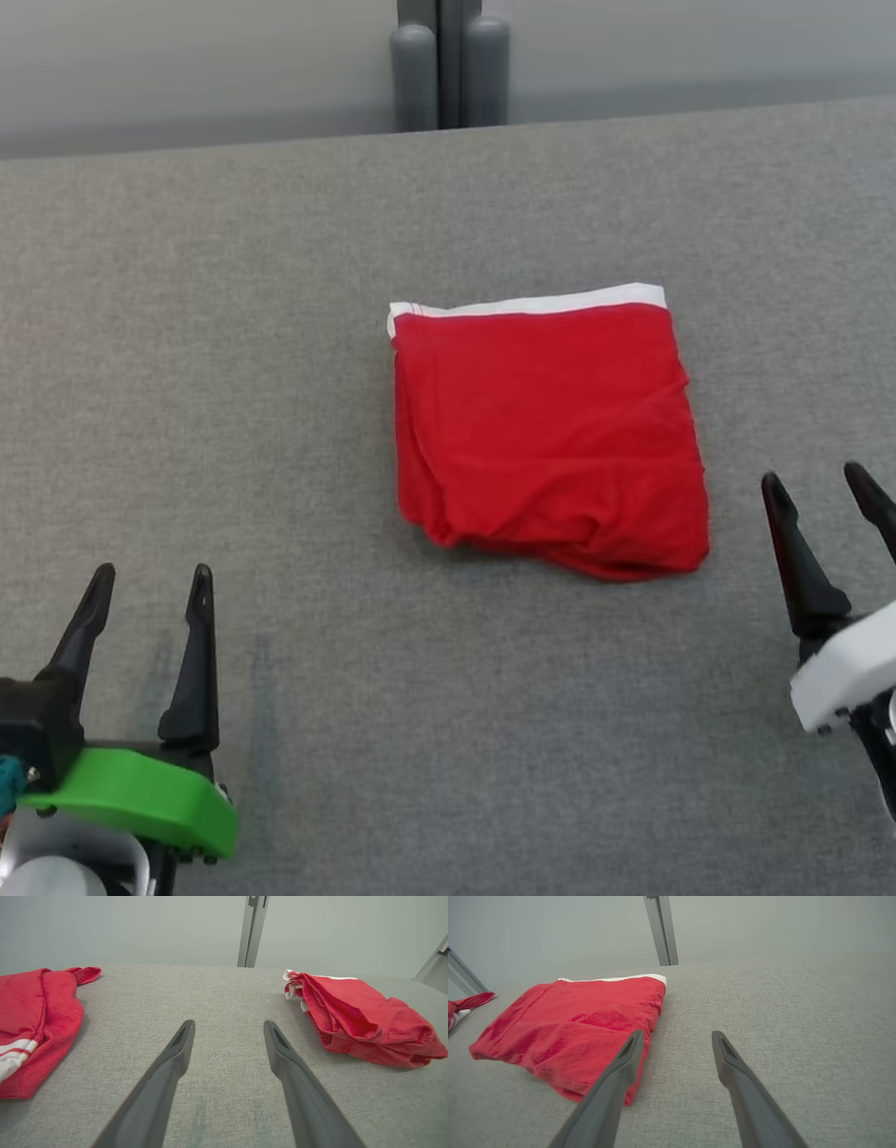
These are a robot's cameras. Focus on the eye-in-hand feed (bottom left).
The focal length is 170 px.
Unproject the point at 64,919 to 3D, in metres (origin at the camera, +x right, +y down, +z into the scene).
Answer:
(-0.508, -0.311, 0.509)

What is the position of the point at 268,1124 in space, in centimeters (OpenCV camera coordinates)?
(3.8, 9.3, 14.4)

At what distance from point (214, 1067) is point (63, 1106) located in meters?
0.137

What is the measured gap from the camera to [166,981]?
0.308m

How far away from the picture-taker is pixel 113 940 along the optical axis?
22.63 inches

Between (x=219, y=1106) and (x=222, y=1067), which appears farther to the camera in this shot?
(x=222, y=1067)

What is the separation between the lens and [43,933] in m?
0.521

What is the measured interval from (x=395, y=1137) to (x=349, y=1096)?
0.048 m

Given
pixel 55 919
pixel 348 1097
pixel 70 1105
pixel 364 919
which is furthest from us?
pixel 364 919

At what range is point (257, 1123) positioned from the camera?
14.4 cm

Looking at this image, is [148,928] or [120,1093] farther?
[148,928]

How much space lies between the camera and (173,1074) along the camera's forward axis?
0.241 feet

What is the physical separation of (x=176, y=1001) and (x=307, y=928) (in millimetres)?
637

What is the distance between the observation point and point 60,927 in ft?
1.708

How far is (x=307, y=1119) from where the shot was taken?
56 millimetres

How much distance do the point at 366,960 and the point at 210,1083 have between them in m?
0.959

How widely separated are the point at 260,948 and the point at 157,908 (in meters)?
0.391

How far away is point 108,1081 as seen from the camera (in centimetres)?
15.7

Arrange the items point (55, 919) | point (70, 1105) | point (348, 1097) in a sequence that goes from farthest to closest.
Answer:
point (55, 919) > point (348, 1097) > point (70, 1105)

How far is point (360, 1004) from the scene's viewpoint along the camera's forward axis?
19.0 centimetres

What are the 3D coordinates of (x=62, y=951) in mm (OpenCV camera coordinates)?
(-568, -228, 567)

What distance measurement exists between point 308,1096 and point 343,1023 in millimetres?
149

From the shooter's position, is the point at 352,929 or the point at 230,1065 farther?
the point at 352,929
